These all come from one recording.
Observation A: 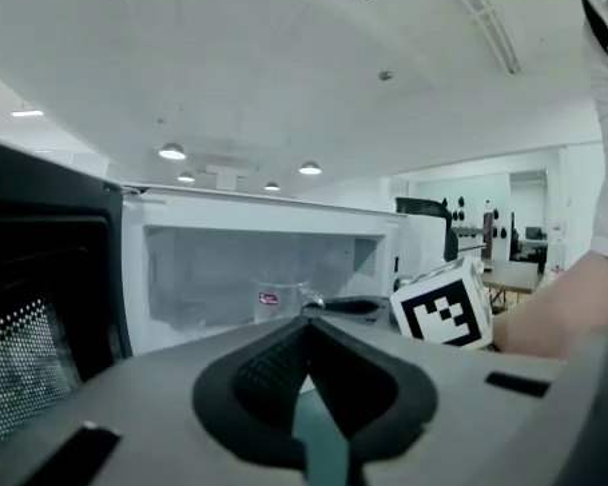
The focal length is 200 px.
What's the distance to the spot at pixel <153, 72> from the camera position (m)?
2.15 m

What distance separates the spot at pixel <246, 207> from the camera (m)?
0.17 m

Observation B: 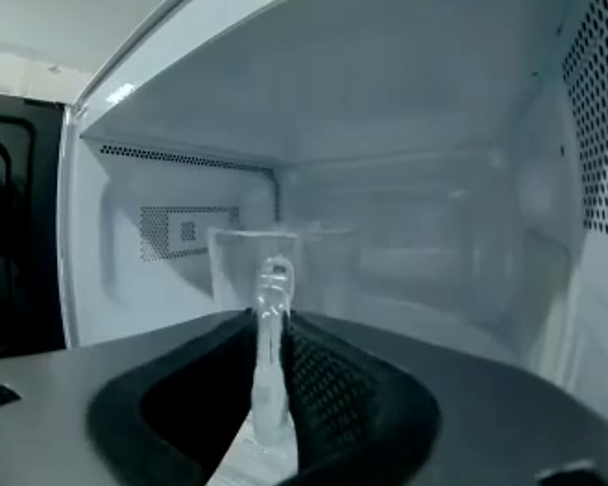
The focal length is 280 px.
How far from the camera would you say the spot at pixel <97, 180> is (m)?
0.19 m

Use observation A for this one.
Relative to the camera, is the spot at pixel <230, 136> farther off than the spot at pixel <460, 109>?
yes

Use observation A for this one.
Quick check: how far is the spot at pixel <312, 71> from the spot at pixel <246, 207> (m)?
3.67 m

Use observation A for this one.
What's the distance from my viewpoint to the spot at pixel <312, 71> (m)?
2.58 m

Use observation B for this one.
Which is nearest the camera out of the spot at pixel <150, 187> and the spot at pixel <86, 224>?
the spot at pixel <86, 224>

